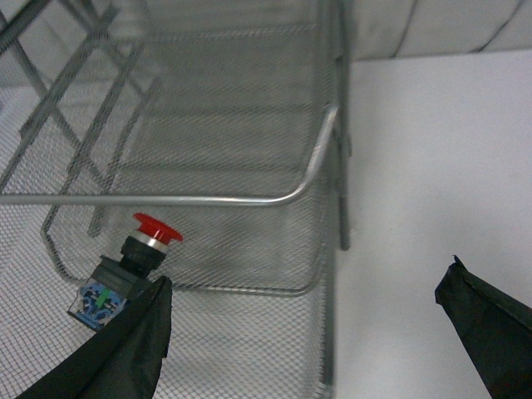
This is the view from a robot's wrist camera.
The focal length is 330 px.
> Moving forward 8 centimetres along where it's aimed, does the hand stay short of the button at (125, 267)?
yes
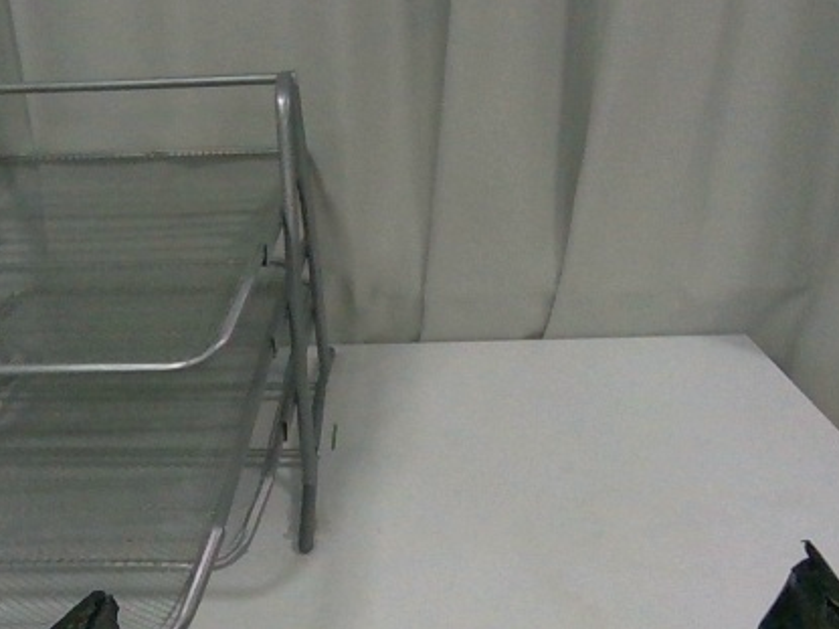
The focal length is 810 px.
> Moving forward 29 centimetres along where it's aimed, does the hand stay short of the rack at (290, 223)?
yes
